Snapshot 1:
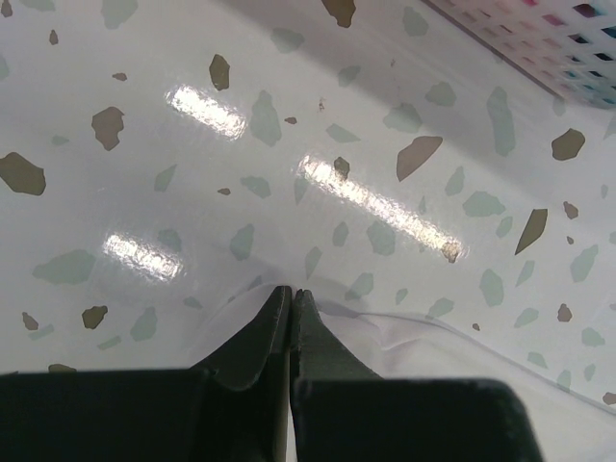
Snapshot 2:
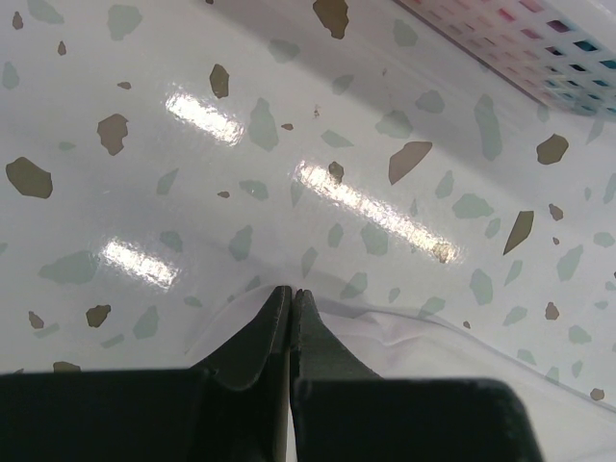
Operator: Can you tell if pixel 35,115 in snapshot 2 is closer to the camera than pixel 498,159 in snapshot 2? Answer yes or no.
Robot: yes
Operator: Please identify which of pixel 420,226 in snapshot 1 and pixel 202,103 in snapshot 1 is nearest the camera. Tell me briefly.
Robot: That would be pixel 202,103 in snapshot 1.
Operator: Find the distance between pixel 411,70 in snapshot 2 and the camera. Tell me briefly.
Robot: Maybe 17.5 centimeters.
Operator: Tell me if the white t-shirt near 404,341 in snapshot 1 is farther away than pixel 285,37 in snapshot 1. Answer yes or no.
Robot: yes
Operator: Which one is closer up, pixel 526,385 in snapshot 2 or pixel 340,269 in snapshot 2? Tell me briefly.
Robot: Pixel 340,269 in snapshot 2, it seems.
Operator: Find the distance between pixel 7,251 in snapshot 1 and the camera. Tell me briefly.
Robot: 15.2 centimeters or so.
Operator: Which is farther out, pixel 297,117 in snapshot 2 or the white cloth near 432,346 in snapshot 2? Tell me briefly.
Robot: The white cloth near 432,346 in snapshot 2.
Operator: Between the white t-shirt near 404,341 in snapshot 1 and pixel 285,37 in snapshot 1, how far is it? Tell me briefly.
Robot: Roughly 15.1 centimeters.
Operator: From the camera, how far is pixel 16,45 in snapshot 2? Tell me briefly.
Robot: Roughly 14.7 centimeters.
